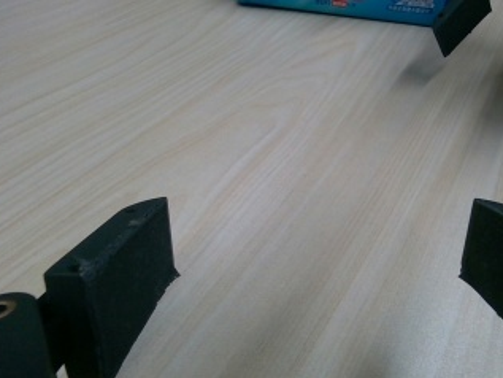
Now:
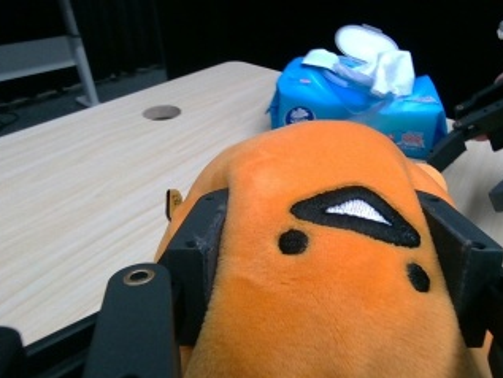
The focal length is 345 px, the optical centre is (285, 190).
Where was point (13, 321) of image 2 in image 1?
out of view
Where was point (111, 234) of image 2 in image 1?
[0, 120]
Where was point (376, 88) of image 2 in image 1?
out of view
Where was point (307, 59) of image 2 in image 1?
out of view
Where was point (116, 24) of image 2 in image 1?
out of view
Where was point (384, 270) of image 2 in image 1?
out of view
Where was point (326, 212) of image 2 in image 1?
moved
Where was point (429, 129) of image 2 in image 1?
out of view
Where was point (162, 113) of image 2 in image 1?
out of view
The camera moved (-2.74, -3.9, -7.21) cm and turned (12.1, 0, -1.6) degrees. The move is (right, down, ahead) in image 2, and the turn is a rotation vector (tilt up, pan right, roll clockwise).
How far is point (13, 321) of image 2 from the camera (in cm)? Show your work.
In image 1: out of view, so can't triangulate
Estimated depth: about 21.4 cm
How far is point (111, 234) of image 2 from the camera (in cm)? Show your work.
In image 1: (0, 120)
Lens distortion: small
Corrected for the turn = (0, 120) rotated by (-12.1, 0, 1.6) degrees = (7, 186)
Parallax in x = 7 - 111 = -104 px
Pixels from centre = 7 - 285 = -278 px
Depth = (focal length * move right - pixels from centre * move ahead) / parallax = (345 * (-2.74) - (-278) * (-7.21)) / (-104) = (-945.3 - 2004.38) / (-104) = -2949.68 / (-104) = 28.4 cm
